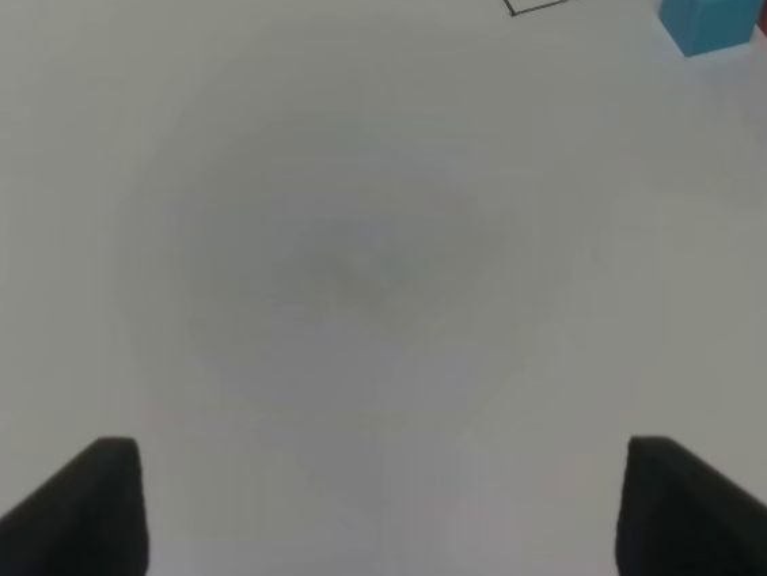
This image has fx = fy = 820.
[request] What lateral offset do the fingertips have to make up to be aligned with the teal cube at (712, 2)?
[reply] Something like 0.174 m to the right.
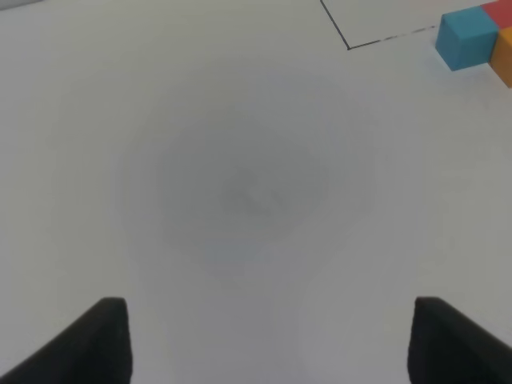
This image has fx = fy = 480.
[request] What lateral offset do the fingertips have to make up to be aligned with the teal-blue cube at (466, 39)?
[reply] Something like 0.175 m to the right.
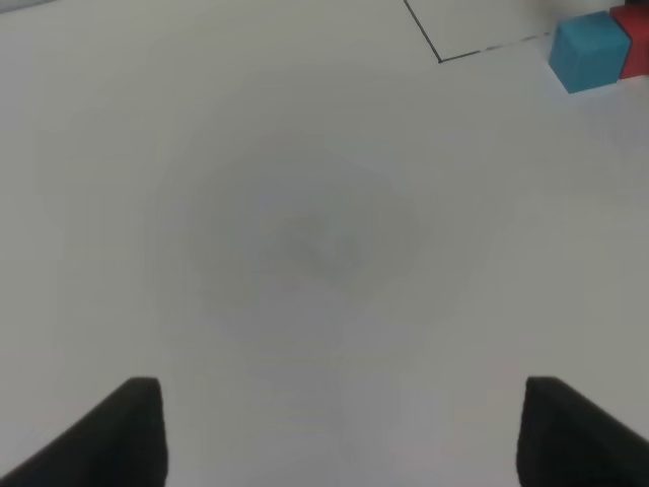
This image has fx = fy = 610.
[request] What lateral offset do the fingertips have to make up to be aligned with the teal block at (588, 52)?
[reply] Something like 0.174 m to the right.
